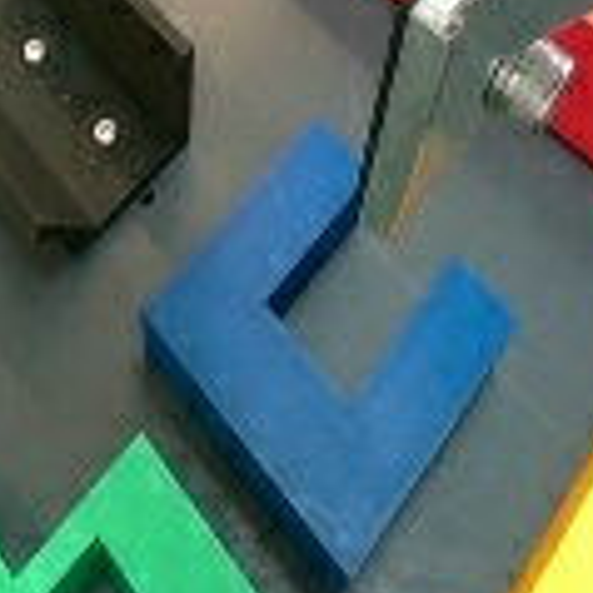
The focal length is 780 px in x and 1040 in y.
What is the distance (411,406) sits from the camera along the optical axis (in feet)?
0.94

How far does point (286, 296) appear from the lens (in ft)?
1.04

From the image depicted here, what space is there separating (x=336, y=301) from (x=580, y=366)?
9.9cm

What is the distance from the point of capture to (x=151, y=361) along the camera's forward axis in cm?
31.0

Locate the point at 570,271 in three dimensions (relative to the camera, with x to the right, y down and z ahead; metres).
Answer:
(0.115, -0.009, 0.352)

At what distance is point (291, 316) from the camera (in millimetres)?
327

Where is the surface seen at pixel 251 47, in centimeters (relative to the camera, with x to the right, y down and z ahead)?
(-2.2, -9.1, 37.5)

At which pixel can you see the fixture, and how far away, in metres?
(42, 97), 0.340 metres

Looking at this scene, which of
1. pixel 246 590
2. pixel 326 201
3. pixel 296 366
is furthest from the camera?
pixel 326 201

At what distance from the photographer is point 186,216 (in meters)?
0.34

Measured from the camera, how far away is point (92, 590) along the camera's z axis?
0.28 m

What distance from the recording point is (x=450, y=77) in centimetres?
11.1

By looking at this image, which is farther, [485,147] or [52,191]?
[485,147]

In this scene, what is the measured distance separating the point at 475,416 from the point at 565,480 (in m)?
0.04

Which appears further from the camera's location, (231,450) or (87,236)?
(87,236)

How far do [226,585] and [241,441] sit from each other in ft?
0.12

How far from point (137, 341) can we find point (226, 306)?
0.151ft

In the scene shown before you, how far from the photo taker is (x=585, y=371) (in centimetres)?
33.6
